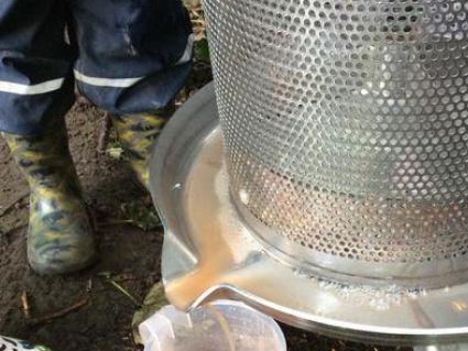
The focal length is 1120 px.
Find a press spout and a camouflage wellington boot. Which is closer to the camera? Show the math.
Press spout: pixel (195, 289), depth ≈ 86.9 cm
Camouflage wellington boot: pixel (140, 138), depth ≈ 128.2 cm
Compare the depths: 86.9 < 128.2
Answer: press spout
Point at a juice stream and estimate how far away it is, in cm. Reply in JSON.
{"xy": [231, 347], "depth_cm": 112.3}
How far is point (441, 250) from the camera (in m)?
0.861
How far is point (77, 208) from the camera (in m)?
1.288
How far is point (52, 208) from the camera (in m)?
1.272
